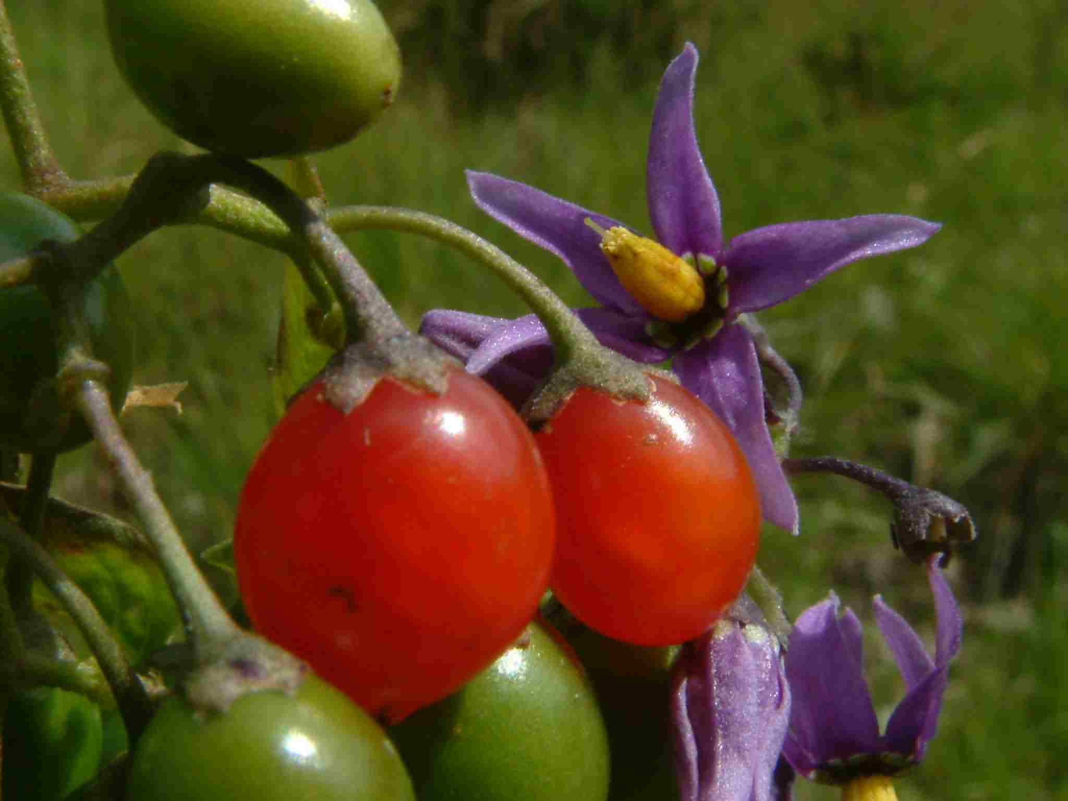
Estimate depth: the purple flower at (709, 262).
The depth at the purple flower at (709, 262) is 78 millimetres.
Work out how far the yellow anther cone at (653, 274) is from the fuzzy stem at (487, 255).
Between the yellow anther cone at (653, 274) and the fuzzy stem at (487, 255), the distance is 16 millimetres.
